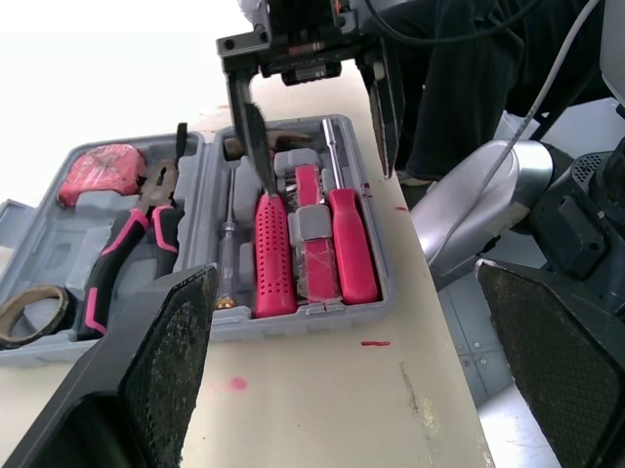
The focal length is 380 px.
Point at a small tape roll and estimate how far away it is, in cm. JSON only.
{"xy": [30, 317], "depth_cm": 22.5}
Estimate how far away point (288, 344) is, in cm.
21.7
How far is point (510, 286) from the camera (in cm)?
8.9
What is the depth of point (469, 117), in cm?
84.1
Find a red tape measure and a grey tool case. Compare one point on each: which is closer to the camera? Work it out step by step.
Red tape measure: pixel (97, 175), depth ≈ 30.0 cm
Grey tool case: pixel (302, 315), depth ≈ 21.0 cm
Compare the depths: 21.0 < 30.0
Closer: grey tool case
